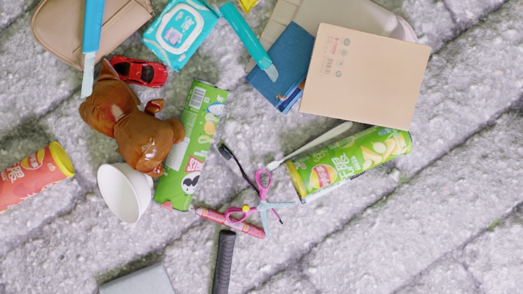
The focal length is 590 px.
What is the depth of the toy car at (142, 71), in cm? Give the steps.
Edges: (110, 64), (167, 75)
Real span across the line of sight ~ 10.5 cm
Span in pixels = sqrt((167 - 110)**2 + (75 - 64)**2) = 58 px
Depth = focal length * real span / span in pixels = 590 * 10.5 / 58 = 106.8 cm
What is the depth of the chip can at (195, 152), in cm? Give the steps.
Edges: (211, 84), (168, 208)
Real span across the line of sight ~ 23.5 cm
Span in pixels = sqrt((211 - 168)**2 + (208 - 84)**2) = 131 px
Depth = focal length * real span / span in pixels = 590 * 23.5 / 131 = 105.8 cm
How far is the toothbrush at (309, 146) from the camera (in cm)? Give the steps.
Edges: (266, 169), (353, 122)
Real span across the line of sight ~ 18.1 cm
Span in pixels = sqrt((353 - 266)**2 + (169 - 122)**2) = 99 px
Depth = focal length * real span / span in pixels = 590 * 18.1 / 99 = 107.9 cm
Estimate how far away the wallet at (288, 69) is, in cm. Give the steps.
Edges: (314, 37), (264, 98)
Real span across the line of sight ~ 13.5 cm
Span in pixels = sqrt((314 - 264)**2 + (98 - 37)**2) = 79 px
Depth = focal length * real span / span in pixels = 590 * 13.5 / 79 = 100.8 cm
